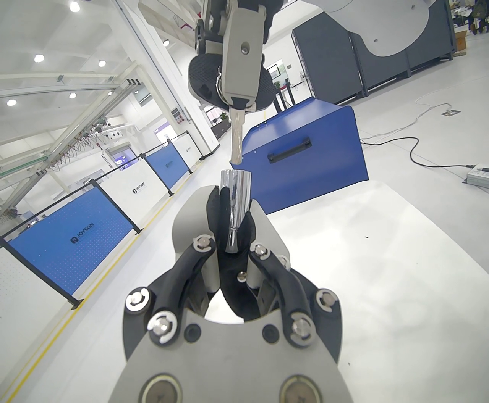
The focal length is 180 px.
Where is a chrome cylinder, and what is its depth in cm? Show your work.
Location: (238, 181)
Opposite edges: (233, 252), (236, 170)
Size in pixels = √((236 - 233)² + (252 - 170)²) = 82 px
True size ≈ 4.8 cm
Distance from the camera = focal length · true size / size in pixels = 180 · 4.8 / 82 = 10.5 cm
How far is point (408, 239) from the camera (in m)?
0.334
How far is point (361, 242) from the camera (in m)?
0.384
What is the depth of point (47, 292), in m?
2.163
